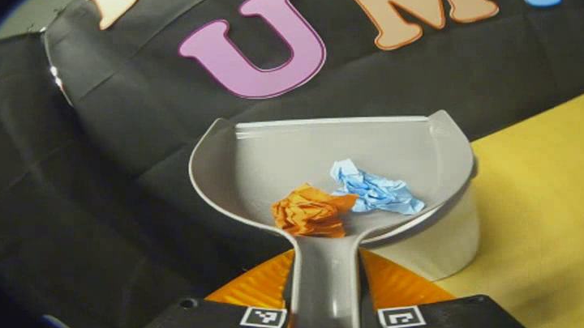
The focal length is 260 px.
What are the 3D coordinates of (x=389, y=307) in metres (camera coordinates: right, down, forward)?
(0.031, 0.057, 0.073)

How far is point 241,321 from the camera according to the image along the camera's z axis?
0.065 metres

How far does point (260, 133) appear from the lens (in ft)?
0.763

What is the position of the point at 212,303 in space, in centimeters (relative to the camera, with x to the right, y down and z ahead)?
(-2.9, 5.4, 7.4)

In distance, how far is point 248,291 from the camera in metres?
0.091

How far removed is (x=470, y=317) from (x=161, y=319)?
9.7 centimetres

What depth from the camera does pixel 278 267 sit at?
0.111m

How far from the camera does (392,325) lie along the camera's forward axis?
58 millimetres

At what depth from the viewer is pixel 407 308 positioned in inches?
2.56

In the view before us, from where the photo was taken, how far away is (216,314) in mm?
68

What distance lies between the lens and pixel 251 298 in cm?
8.6

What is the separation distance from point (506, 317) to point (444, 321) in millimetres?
23

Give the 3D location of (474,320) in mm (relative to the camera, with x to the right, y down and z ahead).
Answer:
(52, 55, 50)

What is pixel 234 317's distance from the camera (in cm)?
6.7
